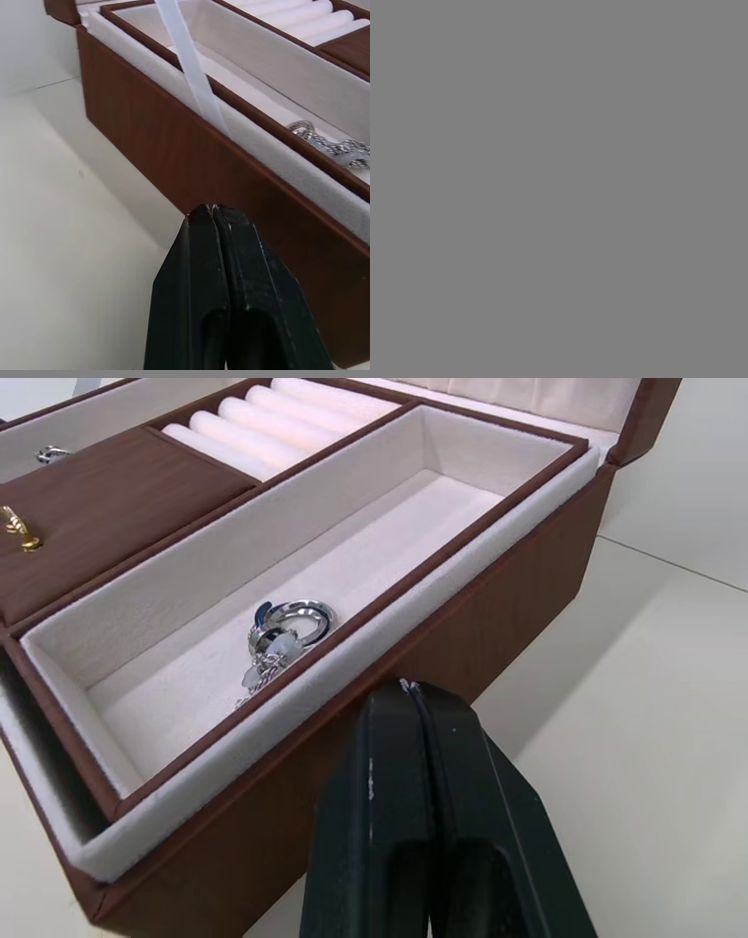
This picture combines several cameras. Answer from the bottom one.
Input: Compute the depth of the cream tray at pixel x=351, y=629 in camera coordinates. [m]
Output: 0.092 metres from the camera.
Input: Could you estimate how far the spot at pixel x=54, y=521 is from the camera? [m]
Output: 0.136 metres from the camera.
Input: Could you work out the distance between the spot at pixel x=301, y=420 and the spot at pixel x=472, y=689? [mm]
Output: roughly 122 millimetres
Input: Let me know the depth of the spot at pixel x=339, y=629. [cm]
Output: I'd say 9.3 centimetres.
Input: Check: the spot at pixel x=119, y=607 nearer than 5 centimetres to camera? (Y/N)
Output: N
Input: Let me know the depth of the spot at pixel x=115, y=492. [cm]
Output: Close to 14.3 centimetres.
